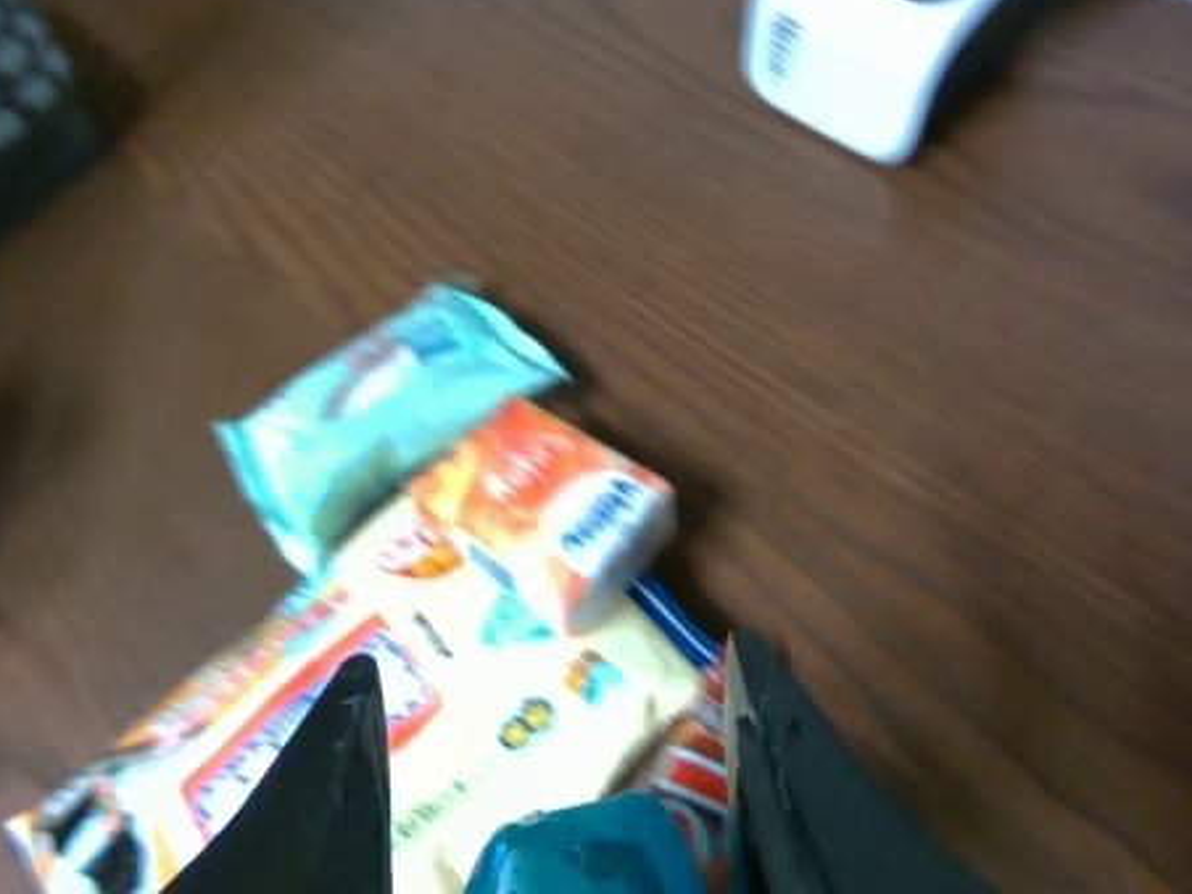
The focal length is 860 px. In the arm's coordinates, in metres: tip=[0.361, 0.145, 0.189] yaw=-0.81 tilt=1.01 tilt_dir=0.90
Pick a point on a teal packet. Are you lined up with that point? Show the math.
Teal packet: at (365, 417)
Spot straight below the gripper: (667, 875)
Error right in the image ≈ -0.097 m
Error up in the image ≈ 0.146 m
Image right, in the arm's axes = (cos(yaw), sin(yaw)) = (cos(-0.81), sin(-0.81)) = (0.689, -0.724)
Image up, in the arm's axes = (-sin(yaw), cos(yaw)) = (0.724, 0.689)
Move = error right * image right + error up * image up = -0.097 * (0.689, -0.724) + 0.146 * (0.724, 0.689) = (0.039, 0.171) m
New position = tip + move = (0.361, 0.145) + (0.039, 0.171) = (0.400, 0.316) m
Length of the move = sqrt(0.039^2 + 0.171^2) = 0.175 m
Lined up (within 0.02 m)? 0.175 >= 0.02, so no
